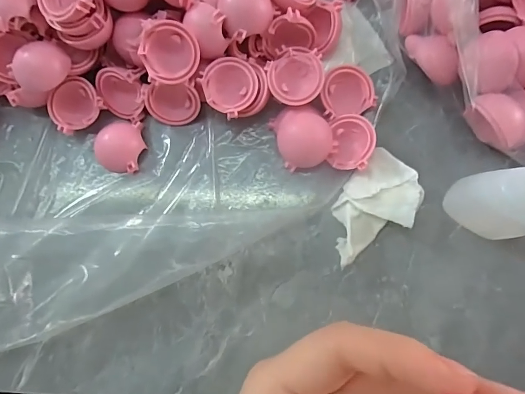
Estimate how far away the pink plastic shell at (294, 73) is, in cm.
19.9
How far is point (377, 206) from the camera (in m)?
0.18
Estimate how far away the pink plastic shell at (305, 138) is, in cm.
20.2
